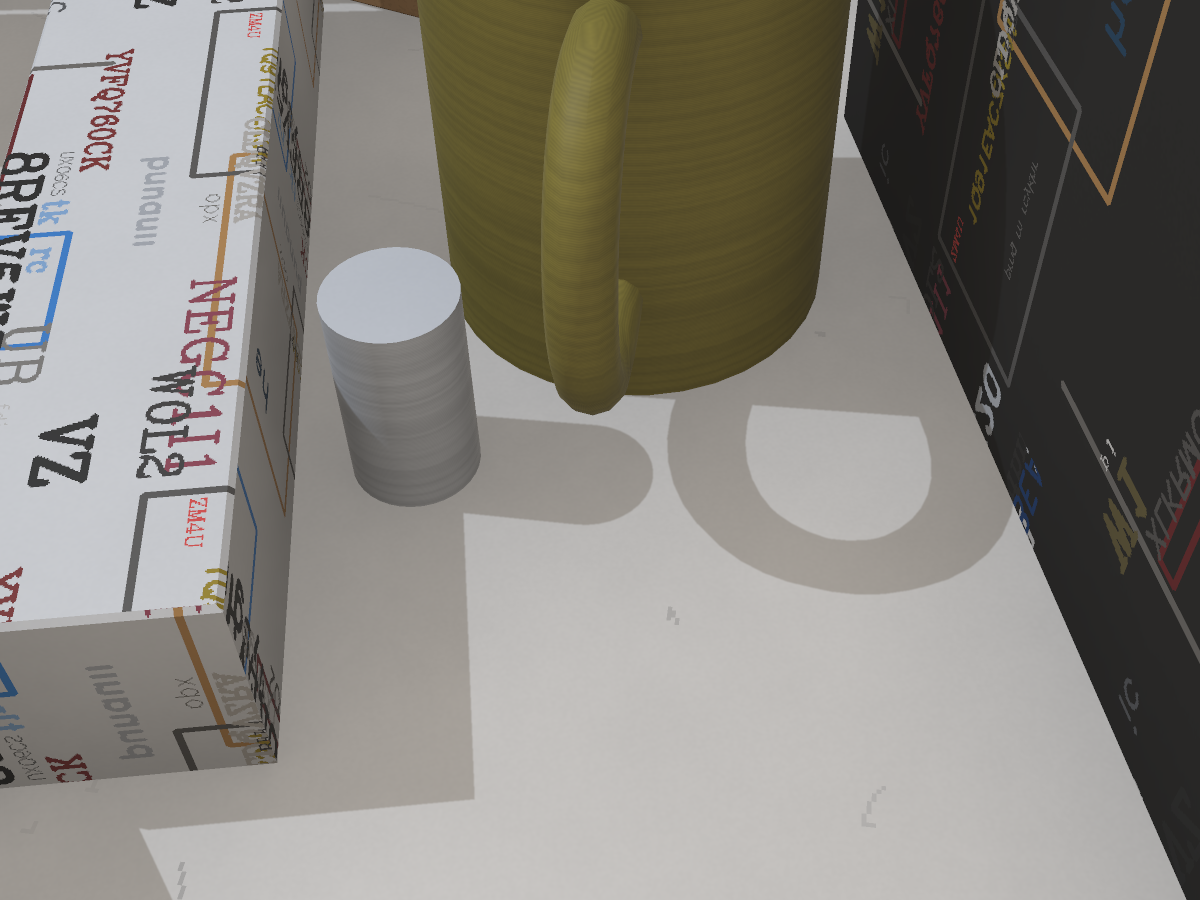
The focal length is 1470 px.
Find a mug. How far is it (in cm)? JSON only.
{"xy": [684, 190], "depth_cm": 22.0}
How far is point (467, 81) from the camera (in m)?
0.22
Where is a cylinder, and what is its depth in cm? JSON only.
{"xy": [402, 374], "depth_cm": 21.4}
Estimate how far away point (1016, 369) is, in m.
0.22
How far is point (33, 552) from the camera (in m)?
0.18
